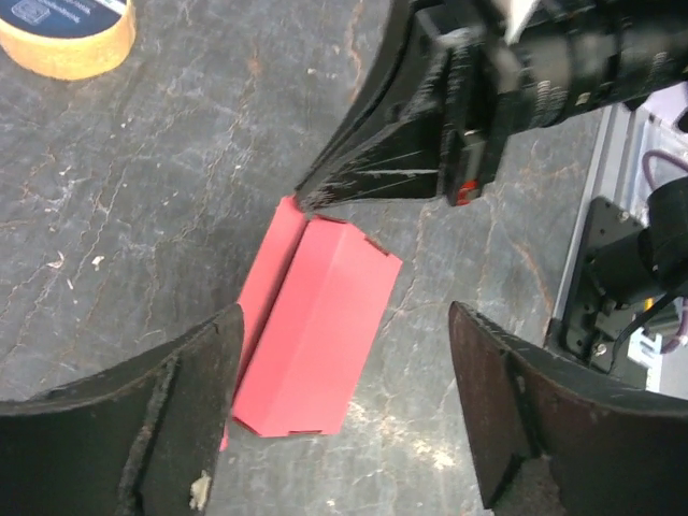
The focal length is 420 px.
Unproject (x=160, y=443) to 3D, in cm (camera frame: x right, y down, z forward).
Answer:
(-3.8, 3.7, 8.4)

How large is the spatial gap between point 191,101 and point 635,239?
42.0cm

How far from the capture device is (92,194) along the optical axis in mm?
311

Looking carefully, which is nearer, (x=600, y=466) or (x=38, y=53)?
(x=600, y=466)

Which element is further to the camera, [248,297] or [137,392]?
[248,297]

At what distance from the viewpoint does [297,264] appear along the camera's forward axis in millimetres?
241

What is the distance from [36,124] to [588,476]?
0.398 meters

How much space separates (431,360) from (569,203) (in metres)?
0.260

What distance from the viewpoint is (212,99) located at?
37.4cm

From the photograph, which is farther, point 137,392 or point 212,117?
point 212,117

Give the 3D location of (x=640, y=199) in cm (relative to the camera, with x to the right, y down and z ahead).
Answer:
(35.2, -7.2, 50.8)

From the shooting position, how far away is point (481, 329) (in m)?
0.117

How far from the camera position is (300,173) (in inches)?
14.73

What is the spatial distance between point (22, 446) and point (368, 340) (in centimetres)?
24.4

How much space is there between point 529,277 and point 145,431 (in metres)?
0.396

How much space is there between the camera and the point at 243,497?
27.1 cm

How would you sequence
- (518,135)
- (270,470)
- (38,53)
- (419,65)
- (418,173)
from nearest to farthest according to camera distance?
1. (419,65)
2. (418,173)
3. (270,470)
4. (38,53)
5. (518,135)

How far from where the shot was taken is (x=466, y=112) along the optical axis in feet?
0.605

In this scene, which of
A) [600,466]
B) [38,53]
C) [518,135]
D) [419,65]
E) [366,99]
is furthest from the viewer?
[518,135]

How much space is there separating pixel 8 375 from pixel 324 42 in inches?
15.67

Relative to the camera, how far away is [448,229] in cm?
40.3

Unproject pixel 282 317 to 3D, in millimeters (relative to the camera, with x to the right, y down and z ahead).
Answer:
(-38, 33, 235)

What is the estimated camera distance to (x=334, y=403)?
0.892 feet
